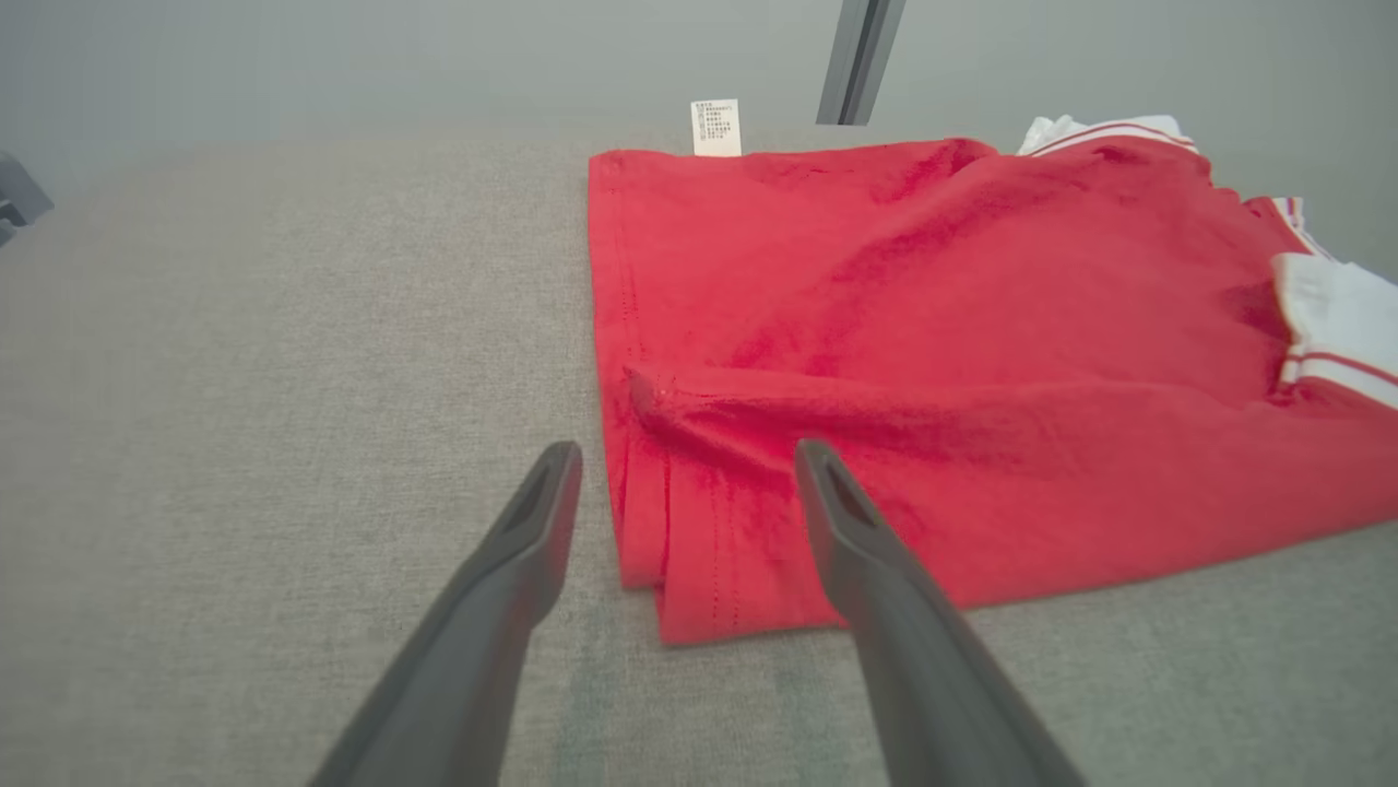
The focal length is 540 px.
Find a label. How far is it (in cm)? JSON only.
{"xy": [711, 113], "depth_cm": 28.4}
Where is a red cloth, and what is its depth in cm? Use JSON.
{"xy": [987, 315], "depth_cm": 21.4}
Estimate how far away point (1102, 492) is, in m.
0.169
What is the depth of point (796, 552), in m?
0.154
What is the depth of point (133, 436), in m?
0.171
